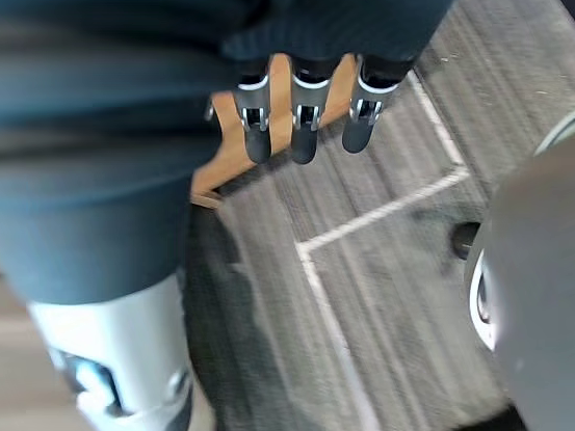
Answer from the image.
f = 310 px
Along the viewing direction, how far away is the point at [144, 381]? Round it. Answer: Somewhere near 8cm.
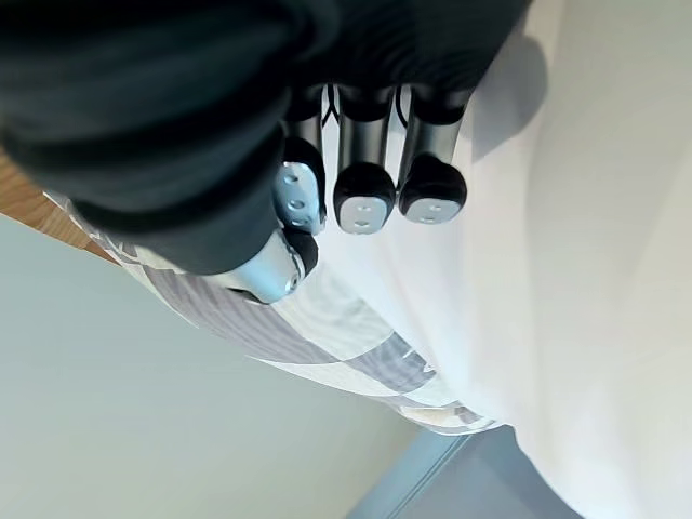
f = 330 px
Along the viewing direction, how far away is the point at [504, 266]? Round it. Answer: Somewhere near 16cm.
